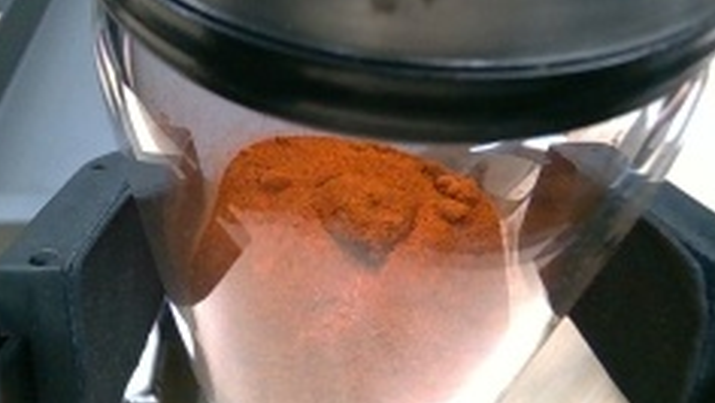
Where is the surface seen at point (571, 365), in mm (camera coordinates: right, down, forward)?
(96, 74, 314)

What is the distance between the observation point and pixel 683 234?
0.079 meters

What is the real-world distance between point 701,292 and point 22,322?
74mm

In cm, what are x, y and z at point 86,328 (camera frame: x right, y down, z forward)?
(-3.0, 1.4, 7.2)

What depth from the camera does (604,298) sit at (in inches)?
3.69

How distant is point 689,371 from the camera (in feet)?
0.255

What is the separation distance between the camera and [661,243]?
0.266 ft

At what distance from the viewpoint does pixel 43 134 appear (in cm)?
24.9

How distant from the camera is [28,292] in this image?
6.8cm

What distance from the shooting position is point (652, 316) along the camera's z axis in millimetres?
84

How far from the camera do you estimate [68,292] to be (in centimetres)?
6.8

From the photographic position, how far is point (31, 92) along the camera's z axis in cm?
26.3

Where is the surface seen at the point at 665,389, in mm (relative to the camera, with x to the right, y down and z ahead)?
(36, 22, 82)
